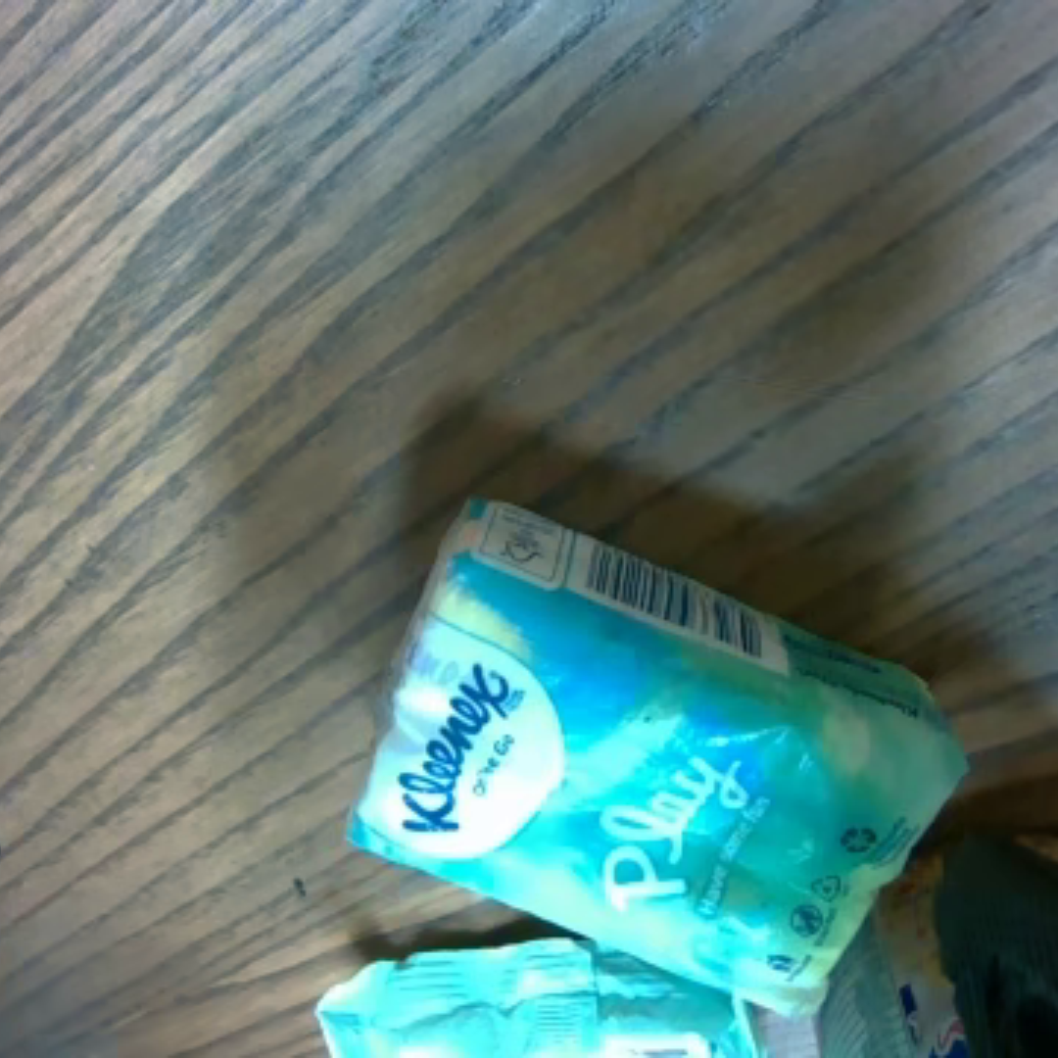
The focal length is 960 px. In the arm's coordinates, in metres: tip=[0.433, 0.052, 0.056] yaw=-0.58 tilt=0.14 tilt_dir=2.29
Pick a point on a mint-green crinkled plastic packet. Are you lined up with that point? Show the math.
Mint-green crinkled plastic packet: pixel (659, 768)
Where the gripper would land: (520, 690)
Error right in the picture ≈ 0.020 m
Error up in the picture ≈ -0.010 m
Picture right, in the arm's axes = (cos(yaw), sin(yaw)) = (cos(-0.58), sin(-0.58)) = (0.836, -0.548)
Picture up, in the arm's axes = (-sin(yaw), cos(yaw)) = (0.548, 0.836)
Move = error right * picture right + error up * picture up = 0.020 * (0.836, -0.548) + (-0.010) * (0.548, 0.836) = (0.011, -0.019) m
Target = tip + move = (0.433, 0.052) + (0.011, -0.019) = (0.444, 0.033) m
Length of the move = sqrt(0.011^2 + (-0.019)^2) = 0.022 m
Lined up (within 0.02 m)? 0.022 >= 0.02, so no
